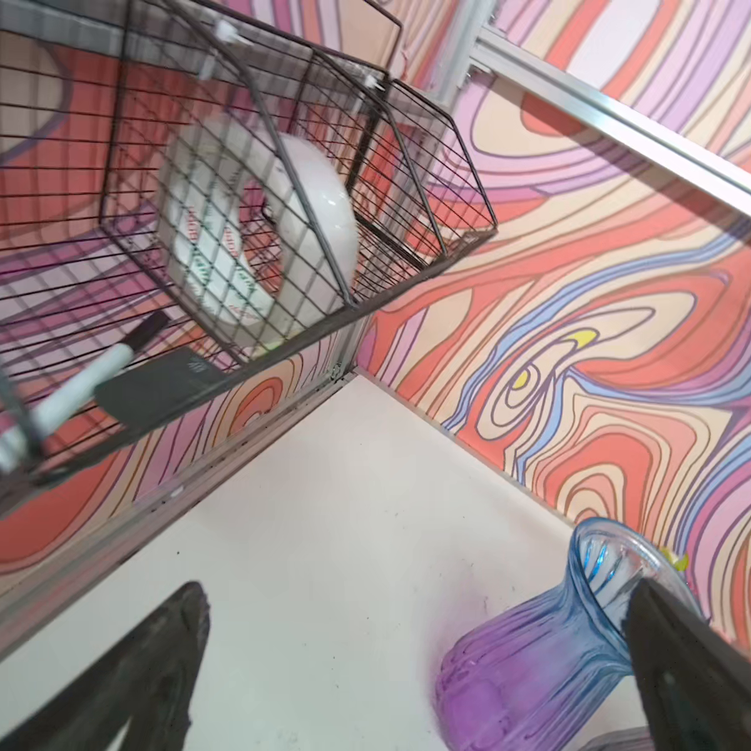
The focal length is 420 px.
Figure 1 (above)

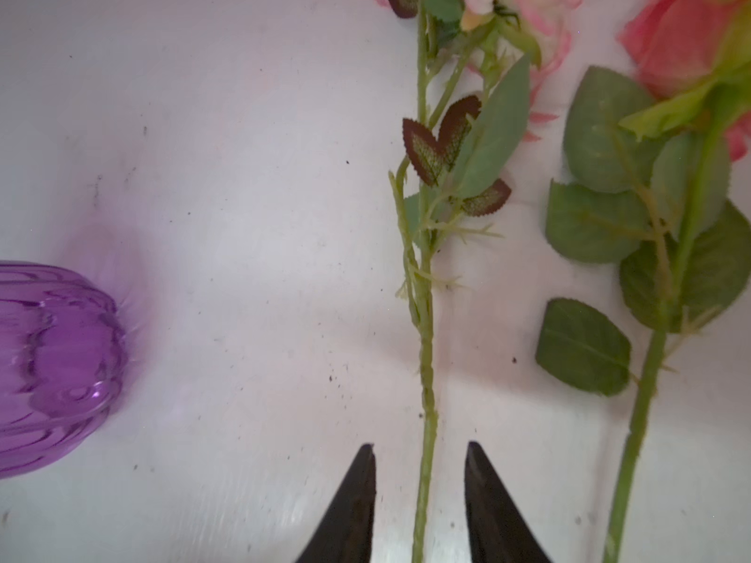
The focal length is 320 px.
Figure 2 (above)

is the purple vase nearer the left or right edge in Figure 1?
Right.
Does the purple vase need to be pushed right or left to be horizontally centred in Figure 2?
Right.
